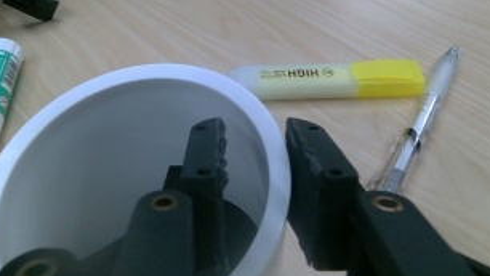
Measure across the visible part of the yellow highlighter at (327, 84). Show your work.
Physical span ≈ 2.1 cm
Opposite edges: (327, 64), (327, 96)
Apparent span = 96 - 64 = 32 px
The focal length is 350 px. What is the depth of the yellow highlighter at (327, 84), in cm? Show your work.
Depth = focal length · physical span / apparent span = 350 · 2.1 / 32 = 23.0 cm
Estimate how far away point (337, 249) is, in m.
0.08
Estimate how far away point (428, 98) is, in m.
0.20
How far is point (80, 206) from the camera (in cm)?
12.9
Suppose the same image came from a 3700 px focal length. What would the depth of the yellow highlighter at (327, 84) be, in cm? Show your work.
Depth = focal length · physical span / apparent span = 3700 · 2.1 / 32 = 242.8 cm
